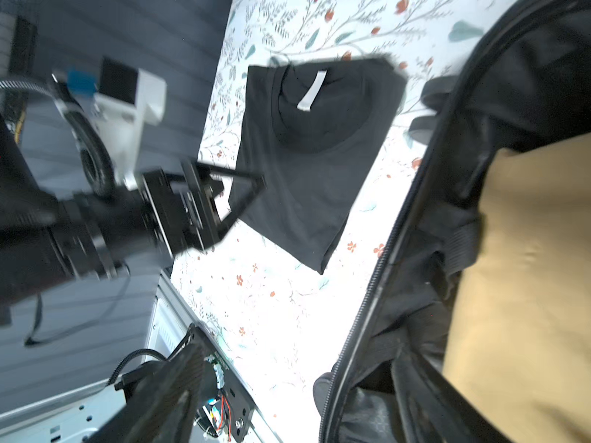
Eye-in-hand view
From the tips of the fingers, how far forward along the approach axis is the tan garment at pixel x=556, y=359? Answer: The axial distance from the jaws to the tan garment at pixel x=556, y=359 is 0.027 m.
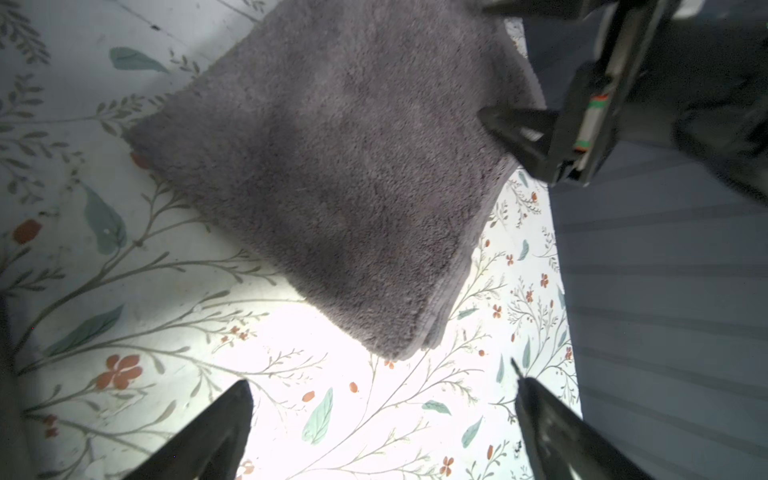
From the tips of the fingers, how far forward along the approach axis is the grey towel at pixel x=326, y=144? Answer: The axial distance from the jaws to the grey towel at pixel x=326, y=144 is 0.112 m.
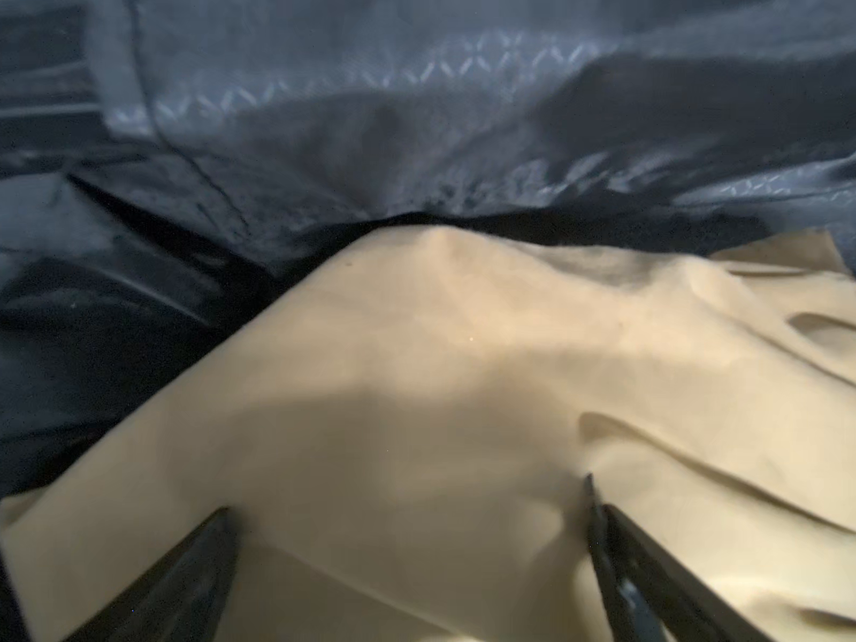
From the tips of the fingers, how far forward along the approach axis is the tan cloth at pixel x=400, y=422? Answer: The axial distance from the jaws to the tan cloth at pixel x=400, y=422 is 0.014 m.
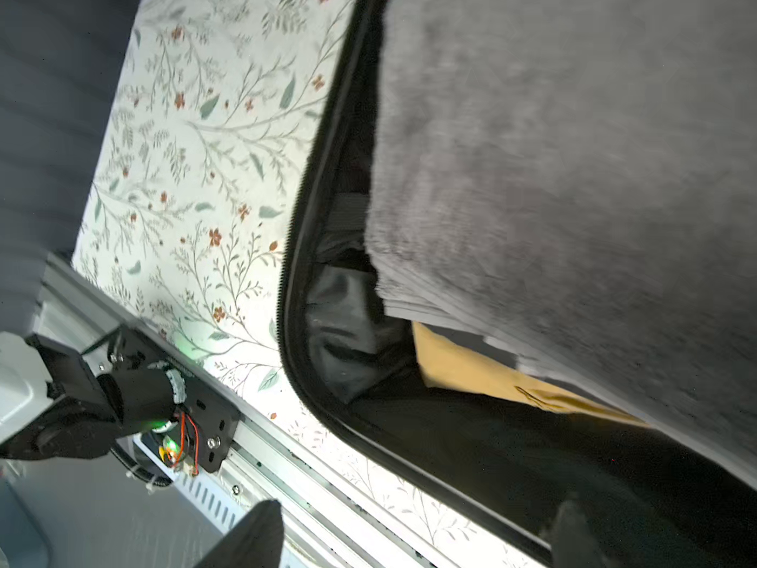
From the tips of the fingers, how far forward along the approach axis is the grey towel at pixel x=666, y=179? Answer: The axial distance from the jaws to the grey towel at pixel x=666, y=179 is 0.081 m.
